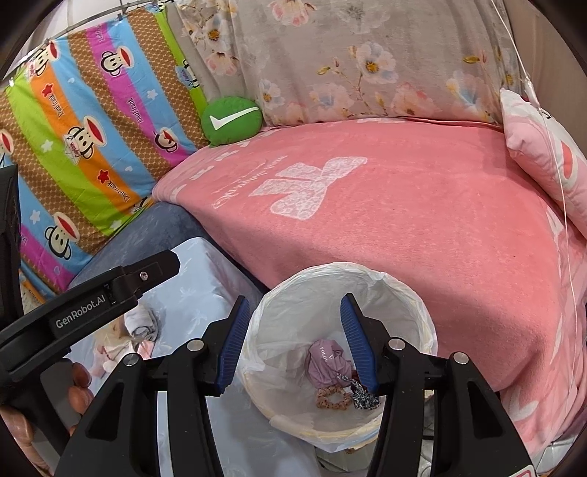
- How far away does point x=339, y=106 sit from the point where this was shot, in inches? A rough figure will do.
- 32 in
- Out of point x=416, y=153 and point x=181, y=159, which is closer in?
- point x=416, y=153
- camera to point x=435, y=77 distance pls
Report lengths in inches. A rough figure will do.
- 19 in
